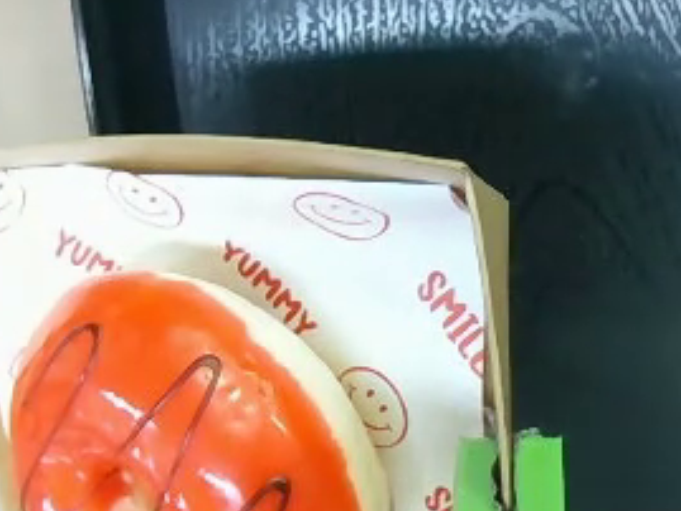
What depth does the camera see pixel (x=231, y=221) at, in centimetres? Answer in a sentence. The camera is separated from pixel (x=231, y=221) by 15.6 cm.
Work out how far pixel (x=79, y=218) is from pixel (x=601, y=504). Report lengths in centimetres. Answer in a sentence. The Euclidean distance from pixel (x=79, y=218) to pixel (x=601, y=504) measures 20.5 cm.
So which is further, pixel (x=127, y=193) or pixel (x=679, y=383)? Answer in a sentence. Between pixel (x=127, y=193) and pixel (x=679, y=383), the object deeper in the scene is pixel (x=679, y=383).
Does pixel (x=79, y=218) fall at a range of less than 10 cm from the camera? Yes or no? no
